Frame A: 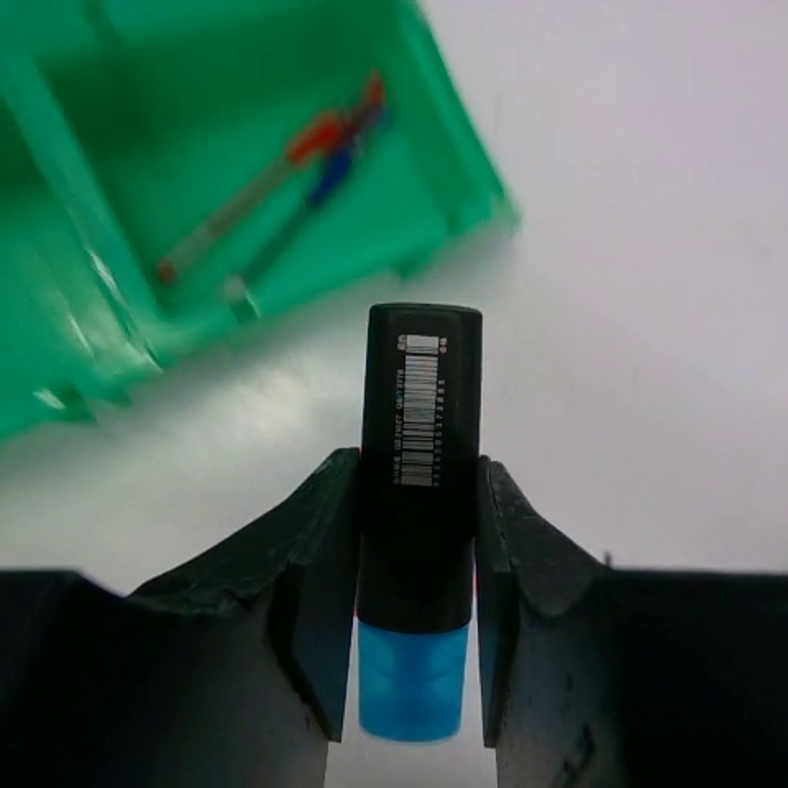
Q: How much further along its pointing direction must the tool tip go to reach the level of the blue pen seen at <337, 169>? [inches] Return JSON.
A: {"value_in": 7.9}
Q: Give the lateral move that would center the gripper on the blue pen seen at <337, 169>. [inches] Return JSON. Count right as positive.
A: {"right_in": -1.9}
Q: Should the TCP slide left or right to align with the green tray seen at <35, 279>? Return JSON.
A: {"value": "left"}
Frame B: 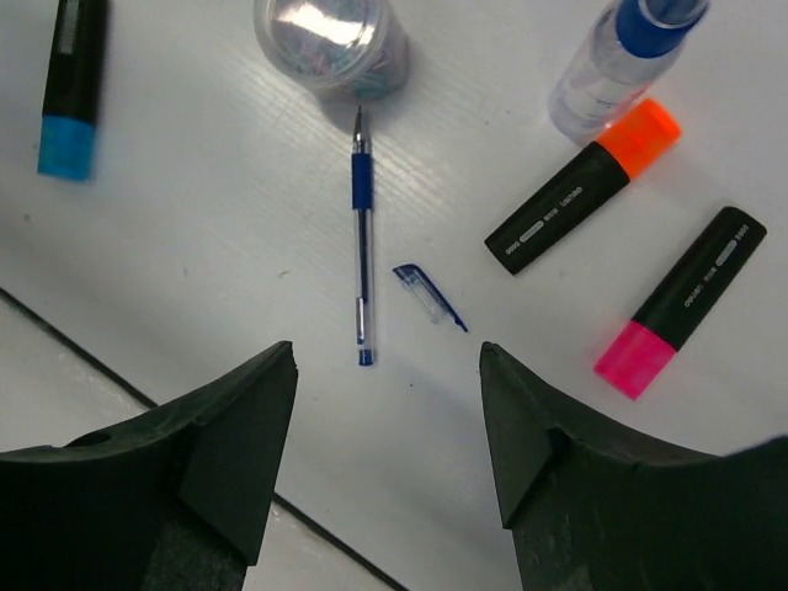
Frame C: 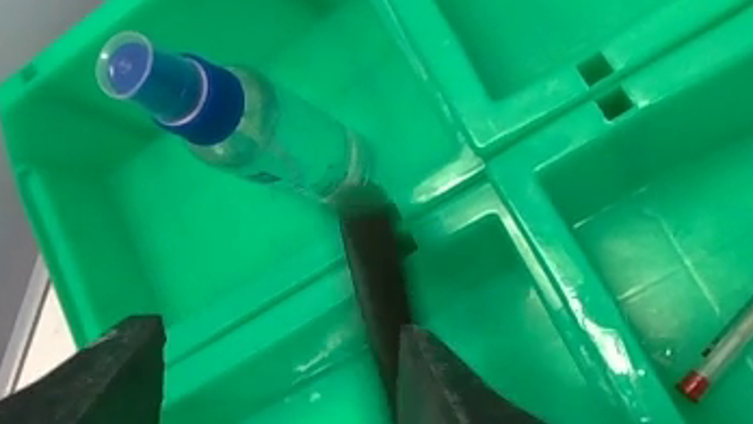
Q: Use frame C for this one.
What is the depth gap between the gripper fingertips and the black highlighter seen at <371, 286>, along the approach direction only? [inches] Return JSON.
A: {"value_in": 1.8}
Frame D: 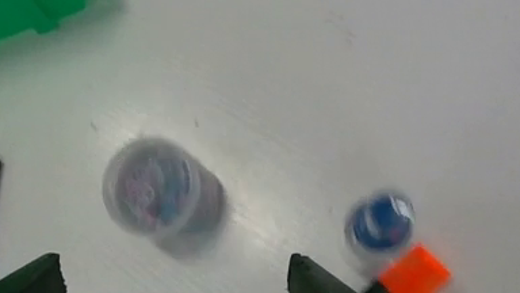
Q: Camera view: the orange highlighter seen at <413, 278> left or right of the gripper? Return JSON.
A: {"value": "right"}
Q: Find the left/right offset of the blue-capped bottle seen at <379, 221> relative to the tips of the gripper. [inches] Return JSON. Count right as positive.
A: {"right_in": 3.0}
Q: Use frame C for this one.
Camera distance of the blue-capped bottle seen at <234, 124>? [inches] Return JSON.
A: {"value_in": 9.3}
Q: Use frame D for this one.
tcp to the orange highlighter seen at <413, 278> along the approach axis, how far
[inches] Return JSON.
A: {"value_in": 3.0}
